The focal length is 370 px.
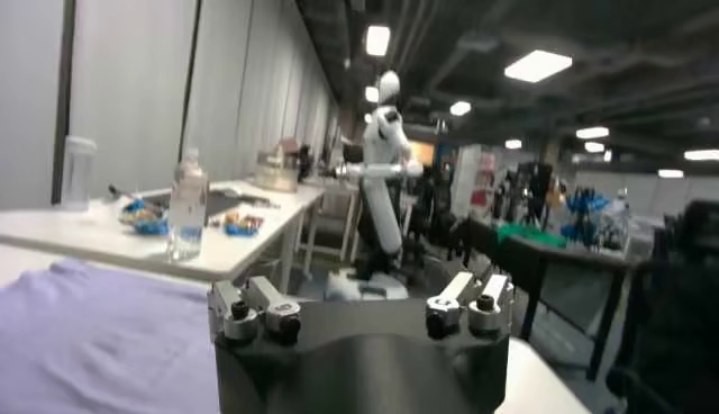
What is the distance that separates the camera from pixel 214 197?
1.61 meters

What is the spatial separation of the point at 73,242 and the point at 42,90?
149.8cm

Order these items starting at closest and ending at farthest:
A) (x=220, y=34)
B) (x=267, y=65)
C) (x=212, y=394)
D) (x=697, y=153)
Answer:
(x=212, y=394)
(x=220, y=34)
(x=267, y=65)
(x=697, y=153)

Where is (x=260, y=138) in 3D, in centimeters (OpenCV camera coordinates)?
(-144.9, -100.9, 521.1)

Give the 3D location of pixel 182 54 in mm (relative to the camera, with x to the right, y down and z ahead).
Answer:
(-1417, -1223, 2894)

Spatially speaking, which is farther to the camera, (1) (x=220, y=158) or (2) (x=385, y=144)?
(1) (x=220, y=158)

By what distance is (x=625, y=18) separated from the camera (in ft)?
16.05

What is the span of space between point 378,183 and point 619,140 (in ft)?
22.61

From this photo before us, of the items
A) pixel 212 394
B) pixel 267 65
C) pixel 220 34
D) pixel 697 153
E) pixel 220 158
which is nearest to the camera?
pixel 212 394

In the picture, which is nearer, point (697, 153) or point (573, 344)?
point (573, 344)

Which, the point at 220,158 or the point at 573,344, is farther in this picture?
the point at 220,158

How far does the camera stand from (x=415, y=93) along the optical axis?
775.2cm

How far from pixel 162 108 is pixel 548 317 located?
3.57 meters

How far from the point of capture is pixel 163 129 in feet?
9.25

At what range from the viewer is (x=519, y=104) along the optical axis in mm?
7372

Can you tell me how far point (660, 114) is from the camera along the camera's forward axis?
22.919ft

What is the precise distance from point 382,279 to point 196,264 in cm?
192.8

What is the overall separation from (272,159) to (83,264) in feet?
5.68

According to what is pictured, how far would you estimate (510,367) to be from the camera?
1.949 ft

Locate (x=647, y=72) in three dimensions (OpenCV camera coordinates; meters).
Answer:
(4.659, -2.267, 6.050)

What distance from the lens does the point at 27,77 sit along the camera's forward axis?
1683 mm

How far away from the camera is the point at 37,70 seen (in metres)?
1.73

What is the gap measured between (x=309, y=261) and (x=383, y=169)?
5.205 feet
